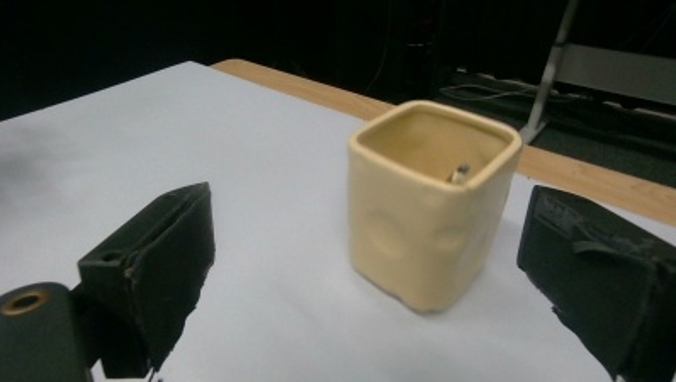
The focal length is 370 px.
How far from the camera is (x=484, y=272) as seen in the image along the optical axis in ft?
0.91

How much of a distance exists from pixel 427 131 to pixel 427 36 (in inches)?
67.07

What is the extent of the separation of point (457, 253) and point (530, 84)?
2.11 metres

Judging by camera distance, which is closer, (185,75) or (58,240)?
(58,240)

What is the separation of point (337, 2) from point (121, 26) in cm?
78.8

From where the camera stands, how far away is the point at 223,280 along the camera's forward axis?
0.28 meters

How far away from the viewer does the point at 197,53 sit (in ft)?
4.57

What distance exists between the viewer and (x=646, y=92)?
4.405 ft

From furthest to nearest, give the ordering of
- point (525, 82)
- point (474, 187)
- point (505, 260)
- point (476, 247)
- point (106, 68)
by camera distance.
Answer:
point (525, 82) > point (106, 68) > point (505, 260) > point (476, 247) > point (474, 187)

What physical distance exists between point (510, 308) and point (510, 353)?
0.111ft

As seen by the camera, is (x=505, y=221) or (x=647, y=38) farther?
(x=647, y=38)

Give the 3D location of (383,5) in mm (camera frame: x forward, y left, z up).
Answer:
(1496, -184, 756)

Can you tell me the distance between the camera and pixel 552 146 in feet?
5.14

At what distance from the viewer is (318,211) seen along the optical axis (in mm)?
335

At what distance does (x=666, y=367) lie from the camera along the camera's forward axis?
0.216ft

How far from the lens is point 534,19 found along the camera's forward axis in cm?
181.3

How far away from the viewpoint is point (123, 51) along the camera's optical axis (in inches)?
45.60

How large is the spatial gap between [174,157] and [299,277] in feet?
0.76

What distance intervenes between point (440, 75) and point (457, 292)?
1670mm

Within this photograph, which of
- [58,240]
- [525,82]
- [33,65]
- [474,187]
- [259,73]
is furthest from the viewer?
[525,82]

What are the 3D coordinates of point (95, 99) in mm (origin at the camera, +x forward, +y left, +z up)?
(542, 365, 138)

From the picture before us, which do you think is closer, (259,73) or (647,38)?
(259,73)

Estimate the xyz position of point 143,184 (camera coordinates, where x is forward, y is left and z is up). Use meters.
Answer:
(0.373, 0.200, 0.007)
